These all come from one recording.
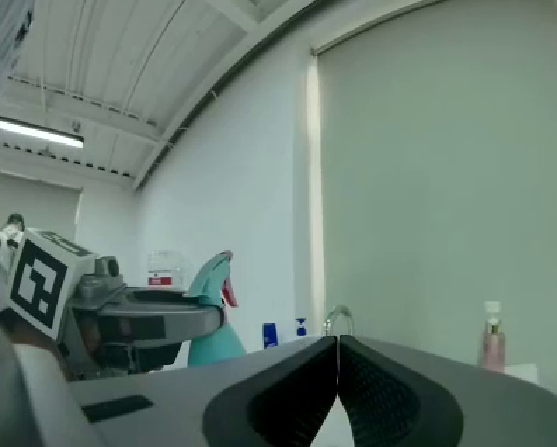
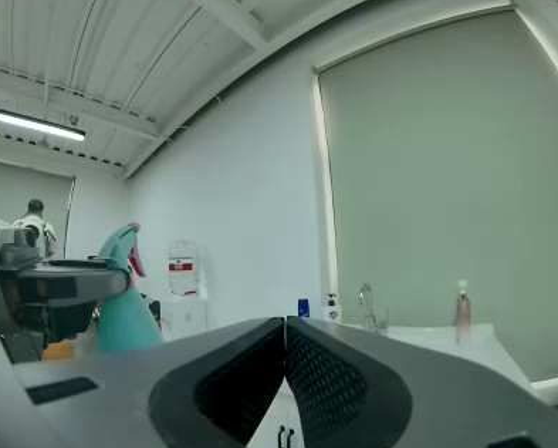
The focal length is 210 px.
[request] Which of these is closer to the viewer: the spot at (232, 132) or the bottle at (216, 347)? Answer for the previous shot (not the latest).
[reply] The bottle at (216, 347).
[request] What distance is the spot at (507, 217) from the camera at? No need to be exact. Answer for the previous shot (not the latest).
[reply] 17 inches.
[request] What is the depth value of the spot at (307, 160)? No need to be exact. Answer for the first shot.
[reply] 40 inches.
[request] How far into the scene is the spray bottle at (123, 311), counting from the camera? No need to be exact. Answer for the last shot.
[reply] 7 inches.
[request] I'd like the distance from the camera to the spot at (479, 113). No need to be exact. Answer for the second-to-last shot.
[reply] 20 inches.
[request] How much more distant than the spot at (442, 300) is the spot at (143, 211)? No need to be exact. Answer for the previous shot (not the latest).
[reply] 118 inches.
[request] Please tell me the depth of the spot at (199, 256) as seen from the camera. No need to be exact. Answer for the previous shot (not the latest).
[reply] 59 inches.
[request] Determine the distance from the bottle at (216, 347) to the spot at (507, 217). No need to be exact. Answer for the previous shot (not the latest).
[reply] 33 inches.
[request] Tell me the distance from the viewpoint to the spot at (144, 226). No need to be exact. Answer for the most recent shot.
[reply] 121 inches.
